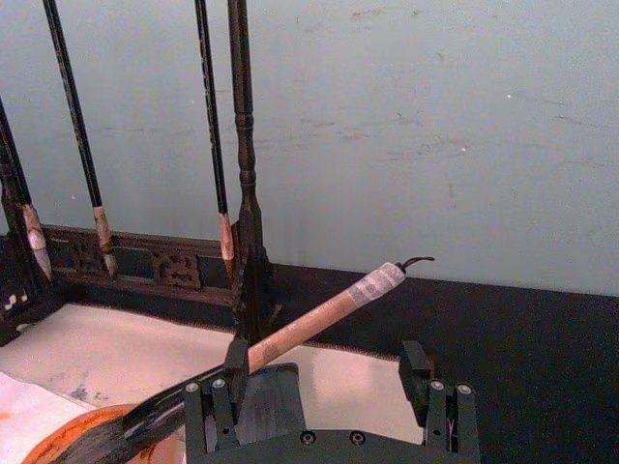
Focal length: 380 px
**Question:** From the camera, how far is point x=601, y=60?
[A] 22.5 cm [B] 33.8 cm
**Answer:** B

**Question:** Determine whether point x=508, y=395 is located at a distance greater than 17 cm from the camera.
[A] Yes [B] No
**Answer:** A

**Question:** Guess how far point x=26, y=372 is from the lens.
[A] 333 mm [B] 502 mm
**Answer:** A

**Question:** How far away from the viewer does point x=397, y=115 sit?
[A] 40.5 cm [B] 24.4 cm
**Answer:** A

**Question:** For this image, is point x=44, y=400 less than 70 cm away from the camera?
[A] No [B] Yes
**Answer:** B

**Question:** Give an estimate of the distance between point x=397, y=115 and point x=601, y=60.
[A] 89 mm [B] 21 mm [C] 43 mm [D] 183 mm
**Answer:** D

